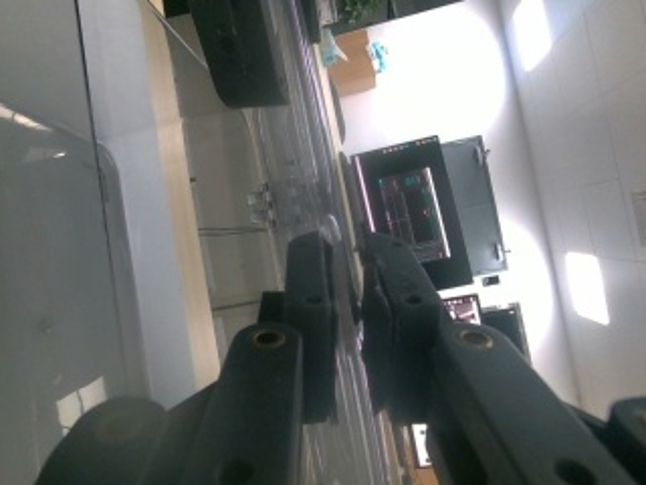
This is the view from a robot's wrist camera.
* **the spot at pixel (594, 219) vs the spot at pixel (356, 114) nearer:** the spot at pixel (594, 219)
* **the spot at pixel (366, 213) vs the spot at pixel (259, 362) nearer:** the spot at pixel (259, 362)
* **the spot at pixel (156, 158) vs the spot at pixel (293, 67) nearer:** the spot at pixel (293, 67)
